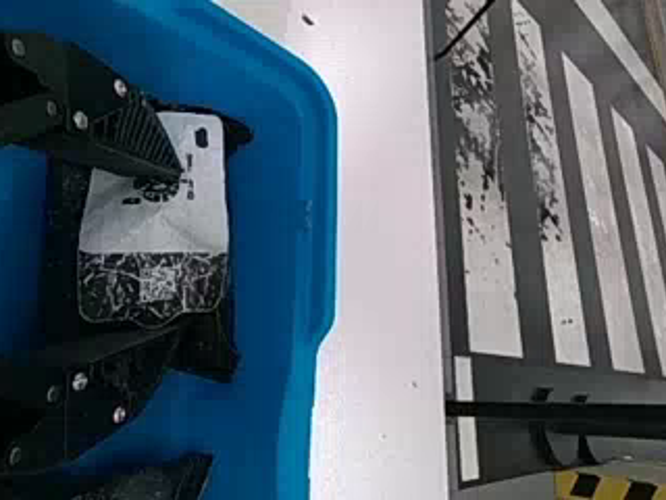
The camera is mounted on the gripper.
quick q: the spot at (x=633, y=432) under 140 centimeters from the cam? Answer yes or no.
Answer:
No
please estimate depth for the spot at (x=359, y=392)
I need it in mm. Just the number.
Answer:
280
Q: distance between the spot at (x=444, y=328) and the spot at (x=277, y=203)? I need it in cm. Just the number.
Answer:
151.7
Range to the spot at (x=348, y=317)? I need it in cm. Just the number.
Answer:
28.7
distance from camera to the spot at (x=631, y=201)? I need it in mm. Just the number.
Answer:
3645
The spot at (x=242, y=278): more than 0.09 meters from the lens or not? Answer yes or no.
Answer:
Yes
